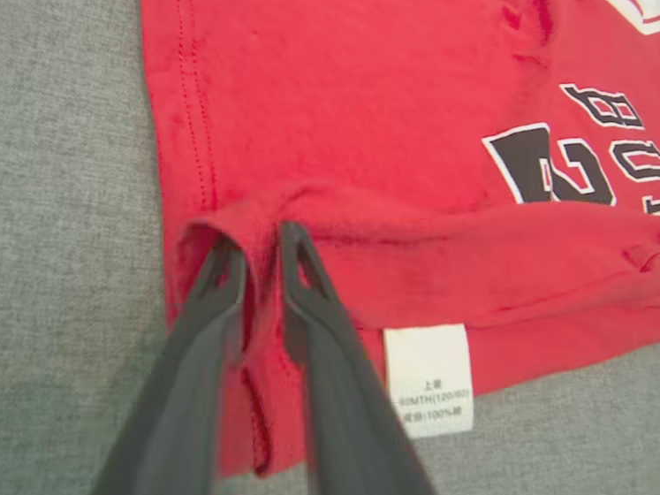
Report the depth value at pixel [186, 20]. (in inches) I'd estimate 5.4 inches.
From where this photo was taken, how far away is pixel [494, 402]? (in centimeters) About 16.5 centimeters from the camera.
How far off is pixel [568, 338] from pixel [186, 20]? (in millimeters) Straight line: 185 millimeters.
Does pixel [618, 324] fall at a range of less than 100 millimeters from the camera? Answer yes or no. No
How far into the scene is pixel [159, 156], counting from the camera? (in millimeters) 119 millimeters or so.
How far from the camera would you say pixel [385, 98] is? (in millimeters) Roughly 174 millimeters from the viewpoint.
